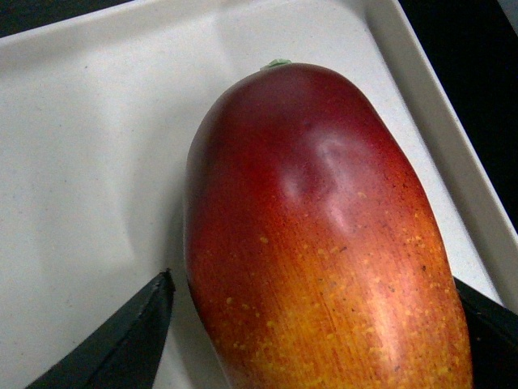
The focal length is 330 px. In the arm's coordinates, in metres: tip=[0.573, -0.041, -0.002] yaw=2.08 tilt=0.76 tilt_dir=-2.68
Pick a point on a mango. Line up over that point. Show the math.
Mango: pixel (324, 242)
Spot straight below the gripper: (295, 275)
Gap right in the image: about 0.002 m
Gap up in the image: about 0.006 m
Image right, in the arm's axes = (cos(yaw), sin(yaw)) = (cos(2.08), sin(2.08)) = (-0.487, 0.873)
Image up, in the arm's axes = (-sin(yaw), cos(yaw)) = (-0.873, -0.487)
Move = gap right * image right + gap up * image up = 0.002 * (-0.487, 0.873) + 0.006 * (-0.873, -0.487) = (-0.006, -0.001) m
Goal = tip + move = (0.573, -0.041) + (-0.006, -0.001) = (0.567, -0.042) m
Length of the move = sqrt((-0.006)^2 + (-0.001)^2) = 0.006 m
Lined up before the move (within 0.02 m)? 0.006 < 0.02, so yes
